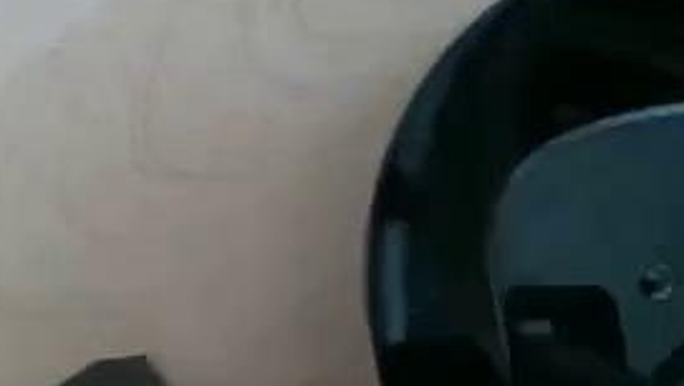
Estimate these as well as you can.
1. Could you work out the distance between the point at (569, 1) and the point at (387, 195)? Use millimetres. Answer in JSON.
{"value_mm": 32}
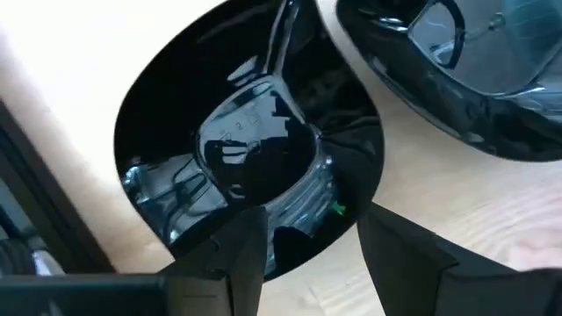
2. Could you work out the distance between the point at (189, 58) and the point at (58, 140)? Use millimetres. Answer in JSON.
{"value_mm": 71}
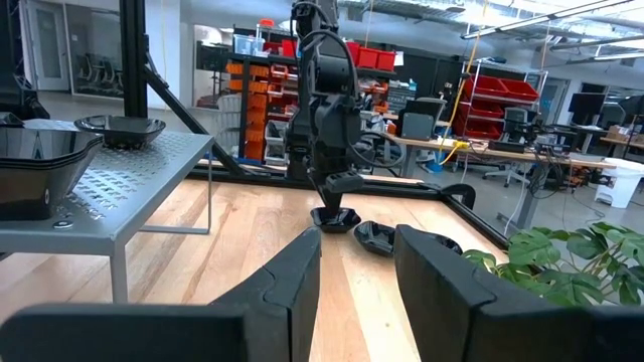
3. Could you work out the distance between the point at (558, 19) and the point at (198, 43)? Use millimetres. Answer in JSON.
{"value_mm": 4764}
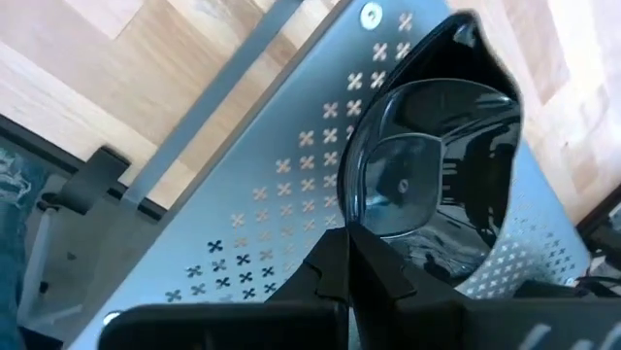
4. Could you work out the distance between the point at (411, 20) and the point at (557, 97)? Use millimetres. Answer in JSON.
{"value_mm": 379}
